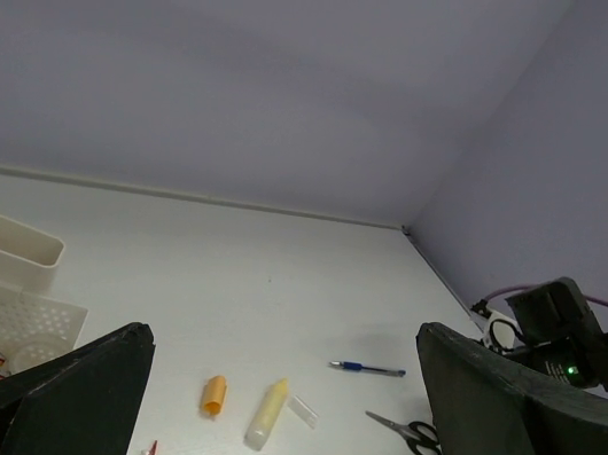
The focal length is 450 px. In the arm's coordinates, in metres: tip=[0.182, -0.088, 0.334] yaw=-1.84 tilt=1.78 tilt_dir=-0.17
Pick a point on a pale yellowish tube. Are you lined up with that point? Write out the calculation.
Pale yellowish tube: pixel (264, 421)
Where the gripper would land if it went straight down: below the picture
Offset right in the picture: about 0.108 m
Offset up in the picture: about 0.200 m
Picture right, in the arm's axes = (cos(yaw), sin(yaw)) = (cos(-1.84), sin(-1.84)) = (-0.266, -0.964)
Picture up, in the arm's axes = (-sin(yaw), cos(yaw)) = (0.964, -0.266)
Move = offset right * picture right + offset up * picture up = 0.108 * (-0.266, -0.964) + 0.200 * (0.964, -0.266) = (0.164, -0.157) m
Target = tip + move = (0.182, -0.088) + (0.164, -0.157) = (0.346, -0.245) m
Length of the move = sqrt(0.164^2 + (-0.157)^2) = 0.227 m
Lined up (within 0.02 m)? 0.227 >= 0.02, so no
